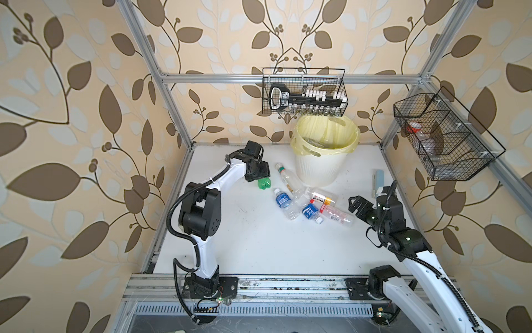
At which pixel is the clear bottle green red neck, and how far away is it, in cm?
(295, 186), 103.5 cm
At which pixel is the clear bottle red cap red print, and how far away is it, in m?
(335, 214), 0.881 m
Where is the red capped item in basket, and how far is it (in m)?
(414, 127), 0.816 m
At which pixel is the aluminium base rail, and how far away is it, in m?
(252, 289), 0.762 m
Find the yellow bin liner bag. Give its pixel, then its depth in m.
(323, 135), 1.053 m
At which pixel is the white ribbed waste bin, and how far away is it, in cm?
(326, 170), 91.1 cm
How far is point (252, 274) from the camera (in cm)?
78.9
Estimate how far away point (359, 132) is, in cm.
85.4
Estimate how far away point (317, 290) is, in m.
0.757
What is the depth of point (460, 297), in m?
0.438
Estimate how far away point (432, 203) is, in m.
0.889
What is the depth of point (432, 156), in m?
0.733
